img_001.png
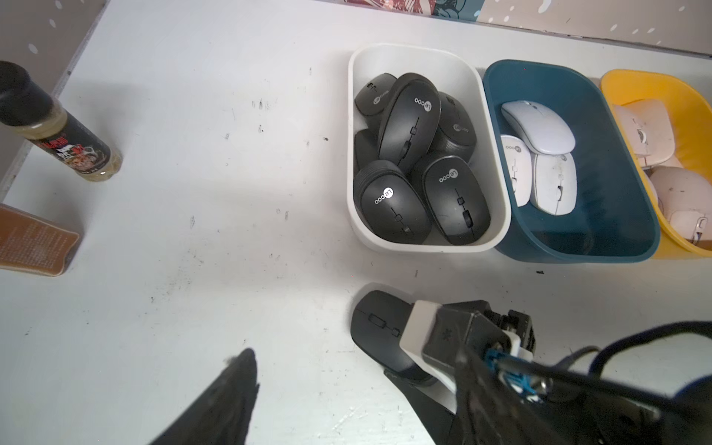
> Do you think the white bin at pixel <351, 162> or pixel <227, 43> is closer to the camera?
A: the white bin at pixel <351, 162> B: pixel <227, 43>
A
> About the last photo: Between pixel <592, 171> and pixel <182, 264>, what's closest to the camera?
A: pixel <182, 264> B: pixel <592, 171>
A
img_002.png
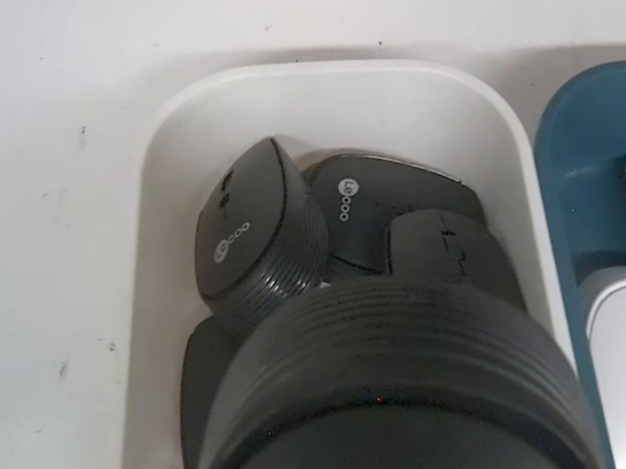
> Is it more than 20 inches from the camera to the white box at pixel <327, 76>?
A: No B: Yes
A
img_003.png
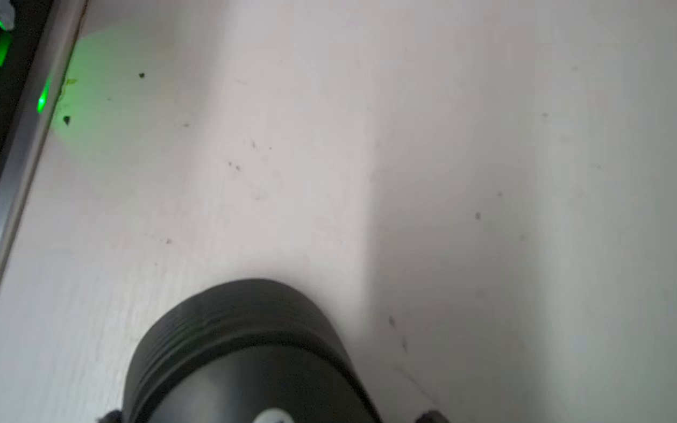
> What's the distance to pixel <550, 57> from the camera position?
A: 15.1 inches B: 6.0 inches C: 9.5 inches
B
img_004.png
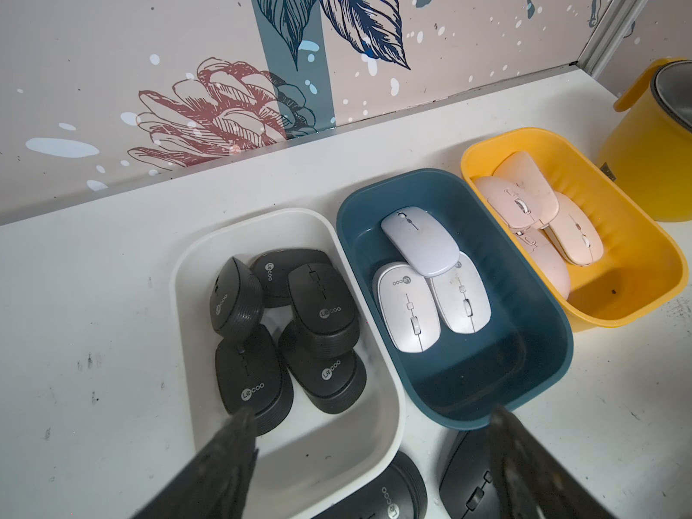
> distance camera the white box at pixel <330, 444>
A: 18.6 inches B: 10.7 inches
B
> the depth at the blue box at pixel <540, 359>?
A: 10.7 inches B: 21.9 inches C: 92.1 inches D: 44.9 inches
A
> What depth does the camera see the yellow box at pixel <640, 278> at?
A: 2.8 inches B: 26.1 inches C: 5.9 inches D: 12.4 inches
D
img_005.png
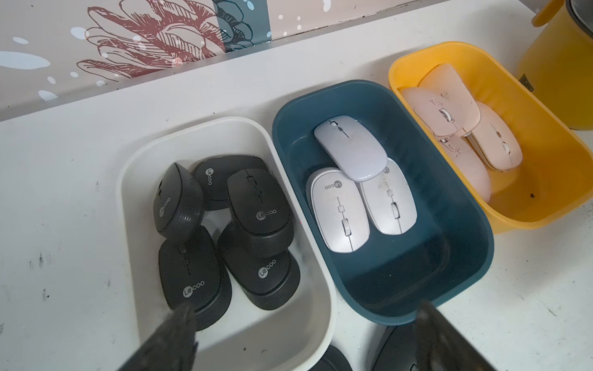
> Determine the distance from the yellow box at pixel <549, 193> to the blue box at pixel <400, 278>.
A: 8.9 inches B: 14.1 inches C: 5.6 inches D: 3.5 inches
A
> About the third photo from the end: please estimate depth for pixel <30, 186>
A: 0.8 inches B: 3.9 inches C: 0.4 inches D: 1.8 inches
B
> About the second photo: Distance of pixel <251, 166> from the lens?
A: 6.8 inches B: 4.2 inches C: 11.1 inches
C
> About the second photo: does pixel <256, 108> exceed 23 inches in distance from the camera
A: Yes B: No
B
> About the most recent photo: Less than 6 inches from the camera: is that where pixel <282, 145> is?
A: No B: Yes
A
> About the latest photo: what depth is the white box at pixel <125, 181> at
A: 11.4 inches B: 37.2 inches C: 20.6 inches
A
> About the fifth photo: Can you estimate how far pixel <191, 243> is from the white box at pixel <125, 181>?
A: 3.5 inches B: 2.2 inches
A
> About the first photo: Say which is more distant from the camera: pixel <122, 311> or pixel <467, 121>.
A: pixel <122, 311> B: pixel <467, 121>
B
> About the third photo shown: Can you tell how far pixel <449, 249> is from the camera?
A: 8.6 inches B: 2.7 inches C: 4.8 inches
C
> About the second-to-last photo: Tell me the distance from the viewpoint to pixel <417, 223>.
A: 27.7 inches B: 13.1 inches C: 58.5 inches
B
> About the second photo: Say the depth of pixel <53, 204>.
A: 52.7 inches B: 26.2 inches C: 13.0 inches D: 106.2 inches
C
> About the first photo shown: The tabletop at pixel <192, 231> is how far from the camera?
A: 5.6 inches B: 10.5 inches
B
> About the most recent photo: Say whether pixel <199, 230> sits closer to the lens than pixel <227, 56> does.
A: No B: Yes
B
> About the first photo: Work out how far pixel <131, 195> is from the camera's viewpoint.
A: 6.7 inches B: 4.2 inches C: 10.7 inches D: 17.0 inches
C
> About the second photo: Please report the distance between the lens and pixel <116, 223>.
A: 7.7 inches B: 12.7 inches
B
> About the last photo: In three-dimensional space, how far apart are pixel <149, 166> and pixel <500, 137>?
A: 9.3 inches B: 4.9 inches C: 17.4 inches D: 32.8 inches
C
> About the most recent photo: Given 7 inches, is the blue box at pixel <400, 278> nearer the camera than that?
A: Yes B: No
B
